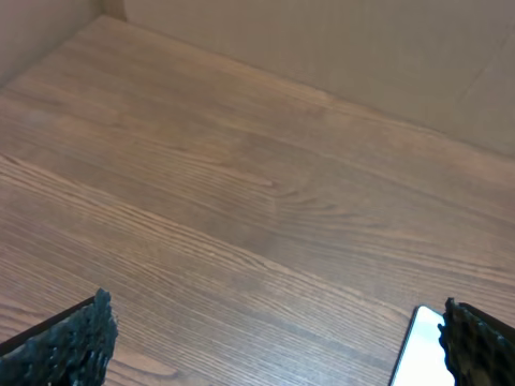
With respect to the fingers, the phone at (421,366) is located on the right.
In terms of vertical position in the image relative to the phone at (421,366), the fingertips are further up.
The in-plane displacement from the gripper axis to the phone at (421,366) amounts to 0.166 metres right and 0.293 metres down.
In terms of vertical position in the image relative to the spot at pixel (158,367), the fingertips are further up.
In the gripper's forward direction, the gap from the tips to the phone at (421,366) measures 0.209 metres.
